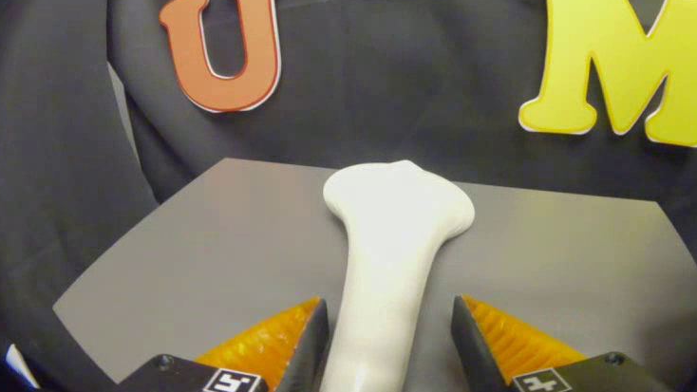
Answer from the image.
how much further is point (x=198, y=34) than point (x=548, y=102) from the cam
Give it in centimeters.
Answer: 8.9 centimetres
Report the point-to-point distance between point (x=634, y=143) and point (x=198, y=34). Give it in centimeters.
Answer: 78.5 centimetres
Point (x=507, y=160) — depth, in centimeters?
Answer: 42.2 centimetres
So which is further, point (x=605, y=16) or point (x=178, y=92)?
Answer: point (x=178, y=92)
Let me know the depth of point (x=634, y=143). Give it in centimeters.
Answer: 32.1 centimetres
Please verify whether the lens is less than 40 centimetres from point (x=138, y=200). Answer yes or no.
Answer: no
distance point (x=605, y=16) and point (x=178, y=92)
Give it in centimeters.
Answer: 74.7 centimetres
